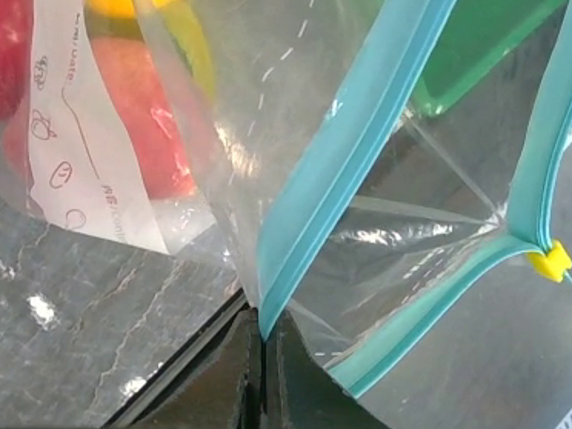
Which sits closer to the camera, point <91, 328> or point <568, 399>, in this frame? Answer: point <91, 328>
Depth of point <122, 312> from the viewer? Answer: 35.5 cm
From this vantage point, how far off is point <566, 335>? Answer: 65.3 cm
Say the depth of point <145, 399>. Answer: 38.0 cm
